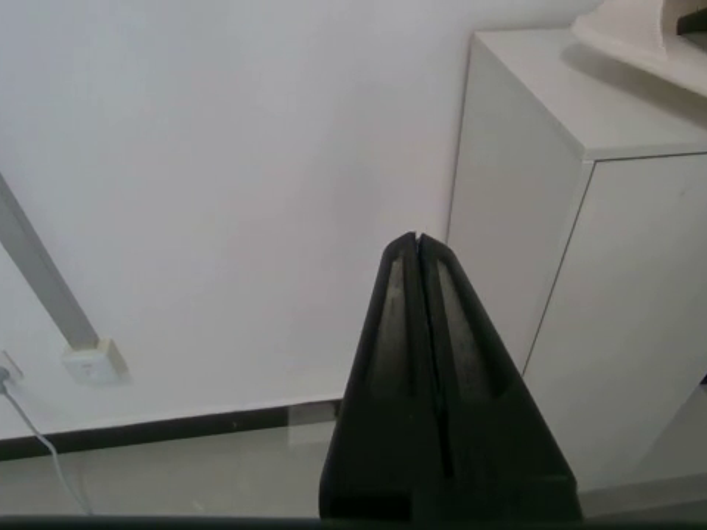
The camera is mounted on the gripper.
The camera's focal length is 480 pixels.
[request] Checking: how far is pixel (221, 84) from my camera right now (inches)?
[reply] 21in
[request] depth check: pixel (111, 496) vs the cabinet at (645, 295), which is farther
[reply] pixel (111, 496)
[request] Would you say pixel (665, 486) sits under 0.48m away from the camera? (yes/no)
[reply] no
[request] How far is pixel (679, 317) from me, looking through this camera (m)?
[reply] 0.45m
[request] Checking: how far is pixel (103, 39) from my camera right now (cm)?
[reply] 49cm
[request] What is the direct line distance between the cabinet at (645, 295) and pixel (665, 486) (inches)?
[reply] 25in
